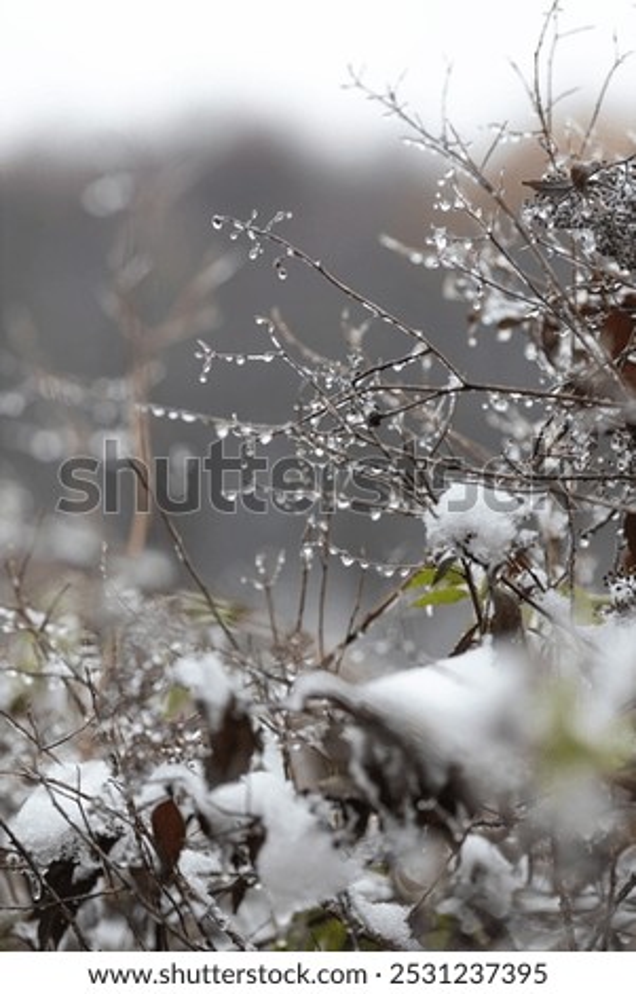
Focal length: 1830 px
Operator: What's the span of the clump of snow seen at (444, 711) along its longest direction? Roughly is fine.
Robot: about 90 mm
